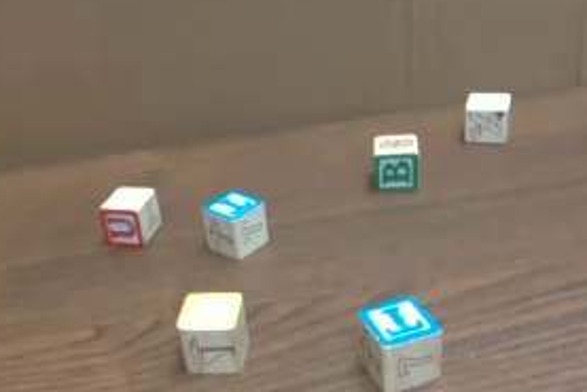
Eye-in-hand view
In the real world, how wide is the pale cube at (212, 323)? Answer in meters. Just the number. 0.033
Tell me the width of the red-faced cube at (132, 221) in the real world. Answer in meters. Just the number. 0.040
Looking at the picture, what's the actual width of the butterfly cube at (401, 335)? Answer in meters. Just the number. 0.036
